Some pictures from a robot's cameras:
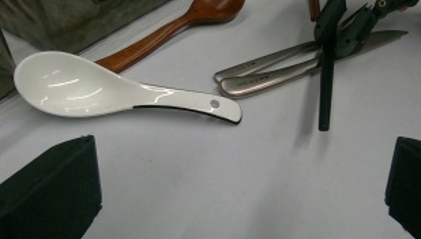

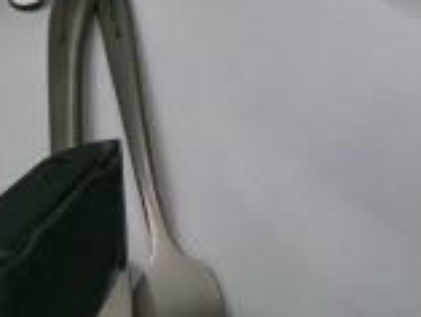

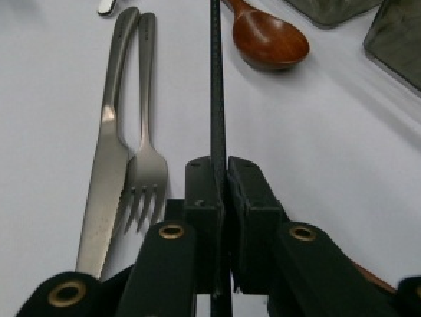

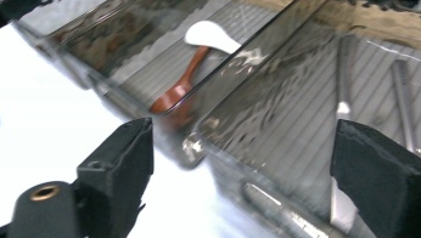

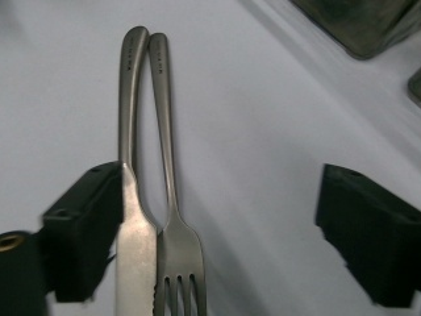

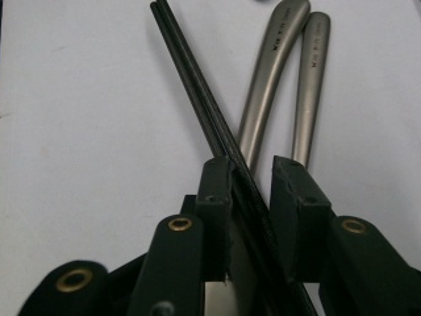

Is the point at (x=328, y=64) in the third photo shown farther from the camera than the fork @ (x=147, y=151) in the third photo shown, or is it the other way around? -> The point at (x=328, y=64) in the third photo shown
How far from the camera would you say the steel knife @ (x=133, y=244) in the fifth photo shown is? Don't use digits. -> Thirteen centimetres
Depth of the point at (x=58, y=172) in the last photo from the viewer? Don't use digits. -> Twelve centimetres
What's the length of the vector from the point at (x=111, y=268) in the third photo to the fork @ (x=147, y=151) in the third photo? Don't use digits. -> Six centimetres
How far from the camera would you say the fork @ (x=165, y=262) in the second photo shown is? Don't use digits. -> Sixteen centimetres
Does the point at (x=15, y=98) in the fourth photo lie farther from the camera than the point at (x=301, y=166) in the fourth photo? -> Yes
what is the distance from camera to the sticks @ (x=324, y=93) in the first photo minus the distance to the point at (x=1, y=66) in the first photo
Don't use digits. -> Four centimetres
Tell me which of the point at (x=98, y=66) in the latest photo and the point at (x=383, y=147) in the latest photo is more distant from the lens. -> The point at (x=98, y=66) in the latest photo
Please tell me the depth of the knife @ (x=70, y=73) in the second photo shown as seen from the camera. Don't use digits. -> Twenty-one centimetres
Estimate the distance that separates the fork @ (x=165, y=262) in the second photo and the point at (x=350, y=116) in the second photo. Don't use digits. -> Seven centimetres
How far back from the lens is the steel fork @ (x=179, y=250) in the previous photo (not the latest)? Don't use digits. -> Fourteen centimetres
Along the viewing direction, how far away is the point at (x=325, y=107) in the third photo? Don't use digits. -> Nineteen centimetres
